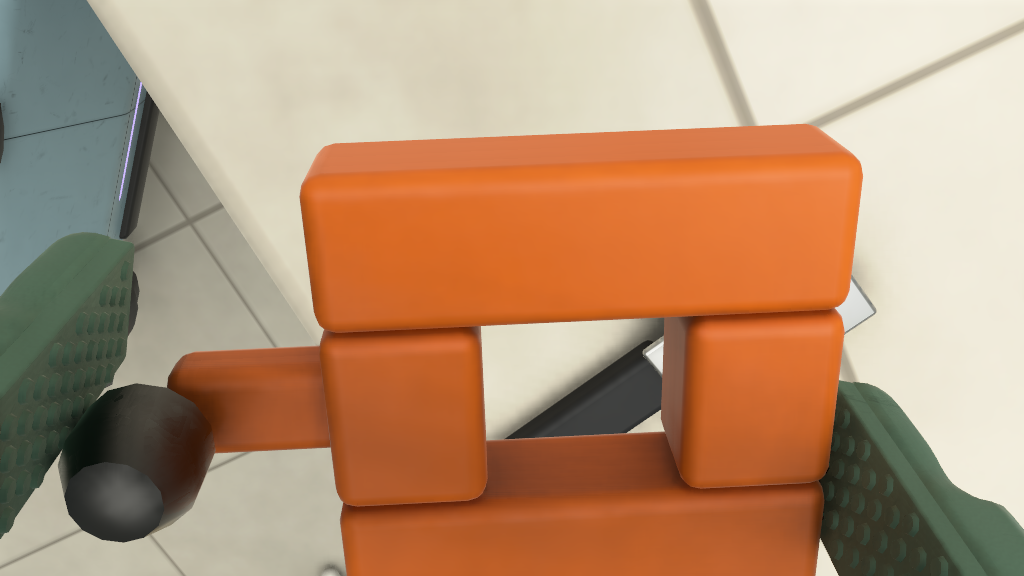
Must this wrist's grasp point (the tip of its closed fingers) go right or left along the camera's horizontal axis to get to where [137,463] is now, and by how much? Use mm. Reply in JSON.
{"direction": "left", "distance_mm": 42}

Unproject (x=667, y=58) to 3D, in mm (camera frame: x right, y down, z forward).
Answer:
(44, -64, 272)

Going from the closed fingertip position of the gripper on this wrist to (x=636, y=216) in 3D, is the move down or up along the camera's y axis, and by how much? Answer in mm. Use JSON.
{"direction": "up", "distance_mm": 21}

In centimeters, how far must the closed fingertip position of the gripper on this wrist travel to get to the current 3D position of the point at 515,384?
16.1

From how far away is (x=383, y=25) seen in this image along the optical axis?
0.866 feet

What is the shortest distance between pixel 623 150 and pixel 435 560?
0.215ft

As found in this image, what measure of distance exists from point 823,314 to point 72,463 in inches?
3.88

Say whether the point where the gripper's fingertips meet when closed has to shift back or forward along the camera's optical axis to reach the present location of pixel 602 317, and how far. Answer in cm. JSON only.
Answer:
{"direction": "back", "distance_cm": 2.3}

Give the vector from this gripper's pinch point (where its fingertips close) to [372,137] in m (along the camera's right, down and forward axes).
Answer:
(-0.036, -0.055, 0.124)

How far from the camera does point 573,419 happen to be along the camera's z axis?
1.004ft

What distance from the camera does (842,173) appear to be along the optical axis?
0.399ft

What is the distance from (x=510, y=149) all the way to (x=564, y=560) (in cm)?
6.1

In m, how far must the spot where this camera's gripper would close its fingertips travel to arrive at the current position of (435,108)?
0.138

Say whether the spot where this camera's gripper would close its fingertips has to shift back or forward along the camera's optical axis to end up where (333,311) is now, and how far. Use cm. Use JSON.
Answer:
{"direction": "back", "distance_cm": 2.6}

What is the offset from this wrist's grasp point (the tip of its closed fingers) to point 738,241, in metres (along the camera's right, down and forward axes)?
(0.033, -0.018, -0.028)

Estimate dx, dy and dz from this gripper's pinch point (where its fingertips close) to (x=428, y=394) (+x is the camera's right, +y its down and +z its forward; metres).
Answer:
(-0.007, 0.002, -0.021)

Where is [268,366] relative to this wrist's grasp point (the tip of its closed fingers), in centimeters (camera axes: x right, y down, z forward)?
(-3.0, -0.1, -1.5)

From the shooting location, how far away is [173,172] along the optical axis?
1.097 meters

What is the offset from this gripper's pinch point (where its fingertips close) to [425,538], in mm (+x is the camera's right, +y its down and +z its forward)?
(-8, 24, -11)

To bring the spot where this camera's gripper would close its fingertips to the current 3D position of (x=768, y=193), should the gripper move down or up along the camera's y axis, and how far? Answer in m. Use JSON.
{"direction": "up", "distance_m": 0.024}
